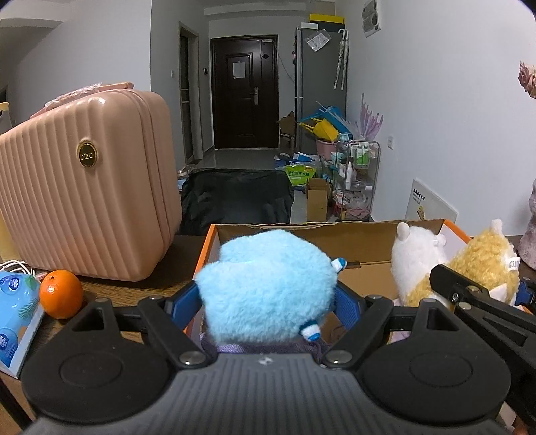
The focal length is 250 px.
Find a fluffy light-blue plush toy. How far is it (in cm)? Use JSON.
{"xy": [268, 289], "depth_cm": 12.2}
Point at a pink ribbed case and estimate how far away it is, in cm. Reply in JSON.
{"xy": [107, 219], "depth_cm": 23.3}
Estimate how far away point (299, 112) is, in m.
2.535
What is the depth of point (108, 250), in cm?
25.3
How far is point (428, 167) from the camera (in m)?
1.062
